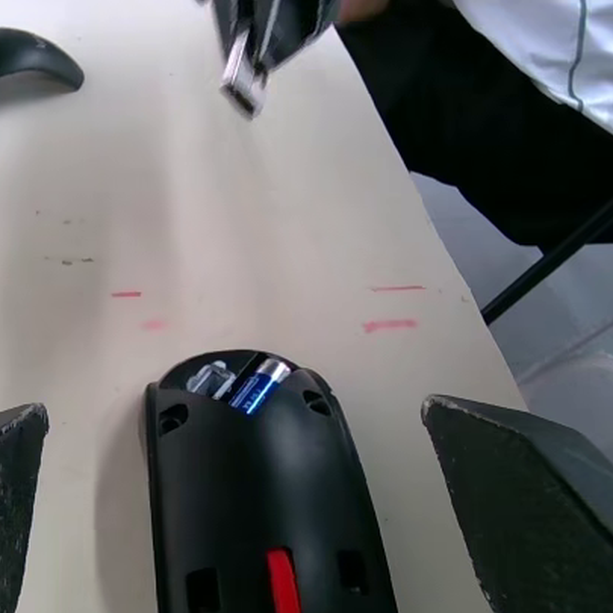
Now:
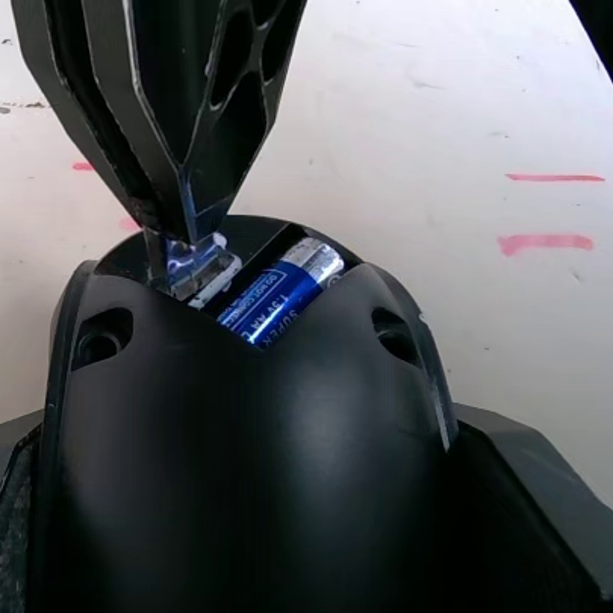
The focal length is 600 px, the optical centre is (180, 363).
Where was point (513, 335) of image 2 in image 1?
[368, 376]
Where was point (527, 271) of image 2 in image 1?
[378, 341]
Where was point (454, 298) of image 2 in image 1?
[335, 358]
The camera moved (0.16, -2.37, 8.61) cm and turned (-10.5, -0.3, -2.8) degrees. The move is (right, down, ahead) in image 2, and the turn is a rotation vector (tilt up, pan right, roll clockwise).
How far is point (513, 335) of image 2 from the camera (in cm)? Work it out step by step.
Same point in image 1: (368, 376)
Lens distortion: small
With the camera's turn undone = (368, 376) rotated by (10.5, 0.3, 2.8) degrees = (375, 275)
Shift in x = 375 − 513 = -138 px
Pixels from centre = 375 − 180 = 195 px
Depth = (focal length × move right − pixels from centre × move ahead) / shift = (600 × 0.16 − 195 × 8.61) / (-138) = (96 − 1678.95) / (-138) = -1582.95 / (-138) = 11.5 cm
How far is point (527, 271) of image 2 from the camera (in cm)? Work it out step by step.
Same point in image 1: (378, 341)
Lens distortion: small
With the camera's turn undone = (378, 341) rotated by (10.5, 0.3, 2.8) degrees = (390, 239)
Shift in x = 390 − 527 = -137 px
Pixels from centre = 390 − 180 = 210 px
Depth = (focal length × move right − pixels from centre × move ahead) / shift = (600 × 0.16 − 210 × 8.61) / (-137) = (96 − 1808.1) / (-137) = -1712.1 / (-137) = 12.5 cm
